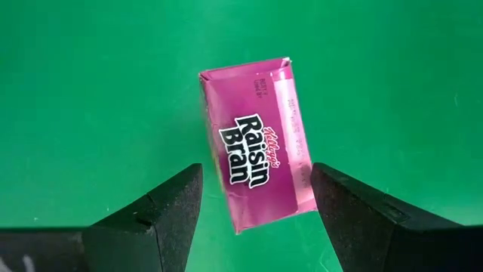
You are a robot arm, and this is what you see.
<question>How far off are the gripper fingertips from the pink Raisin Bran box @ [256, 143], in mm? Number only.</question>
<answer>17</answer>
